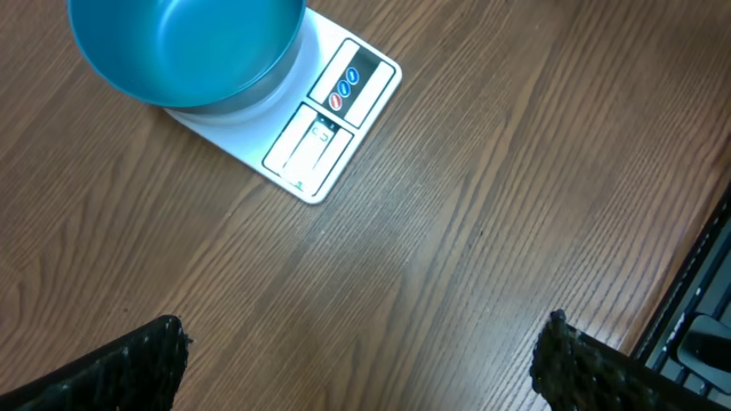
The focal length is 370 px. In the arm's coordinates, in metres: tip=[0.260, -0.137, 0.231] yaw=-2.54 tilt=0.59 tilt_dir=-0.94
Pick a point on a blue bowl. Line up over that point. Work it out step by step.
Blue bowl: at (181, 51)
Where the gripper would land: (370, 281)
Gap right in the image ≈ -0.164 m
Gap up in the image ≈ 0.195 m
Image right, in the arm's axes = (cos(yaw), sin(yaw)) = (cos(-2.54), sin(-2.54)) = (-0.824, -0.566)
Image up, in the arm's axes = (-sin(yaw), cos(yaw)) = (0.566, -0.824)
Move = gap right * image right + gap up * image up = -0.164 * (-0.824, -0.566) + 0.195 * (0.566, -0.824) = (0.246, -0.068) m
New position = tip + move = (0.260, -0.137) + (0.246, -0.068) = (0.506, -0.205) m
Distance to move = sqrt(0.246^2 + (-0.068)^2) = 0.255 m
Lined up before moving (within 0.02 m)? 0.255 >= 0.02, so no
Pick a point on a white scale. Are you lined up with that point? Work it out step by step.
White scale: at (295, 135)
Where the gripper would land: (370, 281)
Gap right in the image ≈ -0.066 m
Gap up in the image ≈ 0.127 m
Image right, in the arm's axes = (cos(yaw), sin(yaw)) = (cos(-2.54), sin(-2.54)) = (-0.824, -0.566)
Image up, in the arm's axes = (-sin(yaw), cos(yaw)) = (0.566, -0.824)
Move = gap right * image right + gap up * image up = -0.066 * (-0.824, -0.566) + 0.127 * (0.566, -0.824) = (0.126, -0.067) m
New position = tip + move = (0.260, -0.137) + (0.126, -0.067) = (0.386, -0.204) m
Distance to move = sqrt(0.126^2 + (-0.067)^2) = 0.143 m
Lined up (within 0.02 m)? 0.143 >= 0.02, so no
